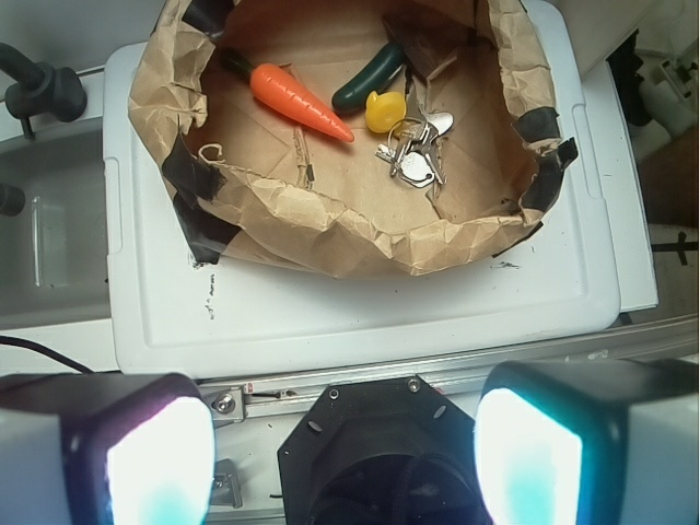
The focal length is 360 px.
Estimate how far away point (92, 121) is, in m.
0.338
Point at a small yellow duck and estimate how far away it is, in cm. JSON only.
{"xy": [386, 111], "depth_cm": 28.1}
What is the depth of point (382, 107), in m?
0.280
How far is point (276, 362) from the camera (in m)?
0.295
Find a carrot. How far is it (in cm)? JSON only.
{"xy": [300, 101], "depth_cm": 28.4}
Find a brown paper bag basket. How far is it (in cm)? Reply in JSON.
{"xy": [329, 224], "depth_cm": 19.0}
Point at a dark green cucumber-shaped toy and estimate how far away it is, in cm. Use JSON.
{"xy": [368, 76], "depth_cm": 28.7}
